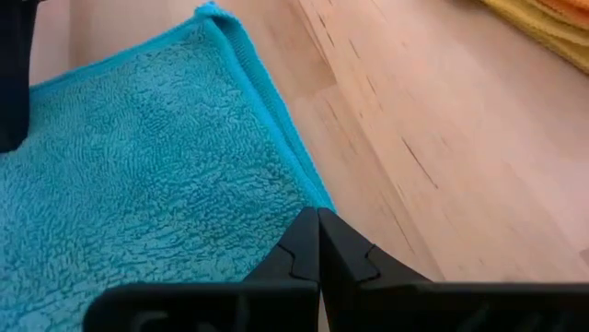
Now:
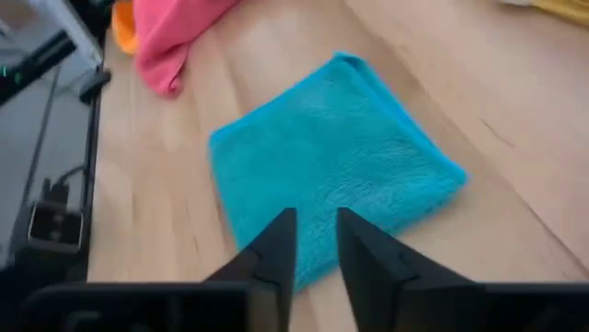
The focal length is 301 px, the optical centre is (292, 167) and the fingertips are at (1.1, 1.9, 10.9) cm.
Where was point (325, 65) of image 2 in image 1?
[184, 23]
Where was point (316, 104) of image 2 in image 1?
[160, 82]
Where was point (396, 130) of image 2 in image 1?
[271, 153]
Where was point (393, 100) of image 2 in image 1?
[279, 101]
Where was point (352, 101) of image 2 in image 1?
[214, 90]
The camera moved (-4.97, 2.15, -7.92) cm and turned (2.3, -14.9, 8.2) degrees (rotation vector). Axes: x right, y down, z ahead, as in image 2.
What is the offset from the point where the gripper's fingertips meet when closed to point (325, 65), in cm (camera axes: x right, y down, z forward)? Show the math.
Match in image 1: (184, 23)
Lens distortion: small
With the camera's turn undone = (184, 23) rotated by (-2.3, 14.9, -8.2) degrees = (251, 56)
Disparity in x = 251 − 325 = -74 px
Pixels from centre = 251 − 292 = -41 px
Depth = (focal length × move right − pixels from centre × move ahead) / disparity = (301 × (-4.97) − (-41) × (-7.92)) / (-74) = (-1495.97 − 324.72) / (-74) = -1820.69 / (-74) = 24.6 cm
Right of the camera = (x − centre x) × depth / focal length = (325 − 292) × 24.6 / 301 = 2.7 cm
Down from the camera = (y − centre y) × depth / focal length = (65 − 167) × 24.6 / 301 = -8.3 cm
From the fingertips = (right, down, depth) − fingertips = (2.7, -8.3, 24.6) − (1.1, 1.9, 10.9) = (1.6, -10.2, 13.7) cm
Would closing now pinch that exact spot? no
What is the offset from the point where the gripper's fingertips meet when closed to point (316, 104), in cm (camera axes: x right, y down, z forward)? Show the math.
Match in image 1: (160, 82)
Lens distortion: small
With the camera's turn undone = (160, 82) rotated by (-2.3, 14.9, -8.2) degrees = (237, 114)
Disparity in x = 237 − 316 = -79 px
Pixels from centre = 237 − 292 = -55 px
Depth = (focal length × move right − pixels from centre × move ahead) / disparity = (301 × (-4.97) − (-55) × (-7.92)) / (-79) = (-1495.97 − 435.6) / (-79) = -1931.57 / (-79) = 24.5 cm
Right of the camera = (x − centre x) × depth / focal length = (316 − 292) × 24.5 / 301 = 2.0 cm
Down from the camera = (y − centre y) × depth / focal length = (104 − 167) × 24.5 / 301 = -5.1 cm
From the fingertips = (right, down, depth) − fingertips = (2.0, -5.1, 24.5) − (1.1, 1.9, 10.9) = (0.9, -7.0, 13.6) cm
Would closing now pinch that exact spot? no
